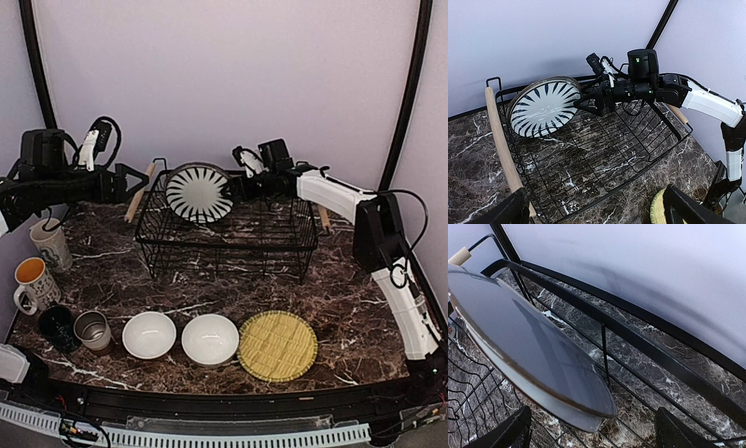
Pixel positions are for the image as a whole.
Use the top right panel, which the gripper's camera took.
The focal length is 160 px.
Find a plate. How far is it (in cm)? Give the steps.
Location: (543, 109)
Edge pixels: (511, 127), (578, 84)
Size in pixels = sqrt((578 - 511)^2 + (127 - 84)^2) = 80 px
Physical size: about 20.3 cm
Distance from the camera = focal length * physical size / size in pixels = 160 * 20.3 / 80 = 40.6 cm
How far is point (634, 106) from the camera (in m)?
0.704
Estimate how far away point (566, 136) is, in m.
0.493
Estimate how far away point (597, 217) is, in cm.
35.0
